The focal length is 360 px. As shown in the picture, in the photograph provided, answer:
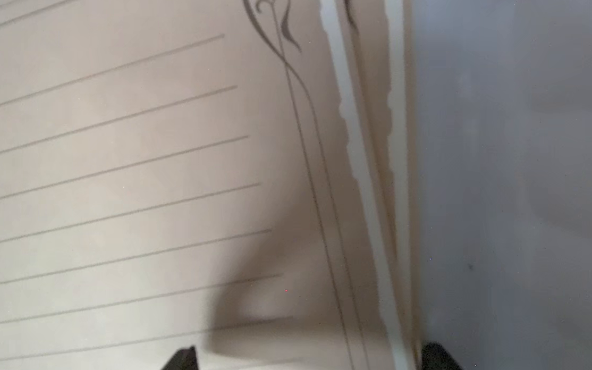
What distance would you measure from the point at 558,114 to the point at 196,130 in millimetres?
84

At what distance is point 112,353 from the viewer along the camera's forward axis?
11.0 centimetres

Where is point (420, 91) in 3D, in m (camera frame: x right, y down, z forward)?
(0.029, -0.020, 0.081)

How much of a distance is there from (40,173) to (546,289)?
135 mm

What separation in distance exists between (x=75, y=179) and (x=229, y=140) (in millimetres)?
46

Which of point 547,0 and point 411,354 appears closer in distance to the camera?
point 547,0

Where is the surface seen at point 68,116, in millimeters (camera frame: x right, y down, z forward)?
(-61, -18, 96)

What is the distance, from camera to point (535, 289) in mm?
86

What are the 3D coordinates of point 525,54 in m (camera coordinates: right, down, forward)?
(0.049, -0.026, 0.075)

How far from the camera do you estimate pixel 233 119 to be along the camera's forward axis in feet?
0.293

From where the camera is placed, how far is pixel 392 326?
3.71 inches

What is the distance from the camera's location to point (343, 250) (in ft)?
0.303

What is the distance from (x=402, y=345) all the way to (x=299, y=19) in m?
0.081

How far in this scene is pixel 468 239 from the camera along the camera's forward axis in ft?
0.282

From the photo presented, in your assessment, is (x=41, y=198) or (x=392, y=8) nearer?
(x=392, y=8)

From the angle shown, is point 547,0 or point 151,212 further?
point 151,212

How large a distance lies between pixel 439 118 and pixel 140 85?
74 mm

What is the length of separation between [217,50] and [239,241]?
0.046m

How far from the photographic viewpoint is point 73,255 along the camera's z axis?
0.344 feet

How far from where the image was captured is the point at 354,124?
0.085m

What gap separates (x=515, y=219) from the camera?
0.083 meters
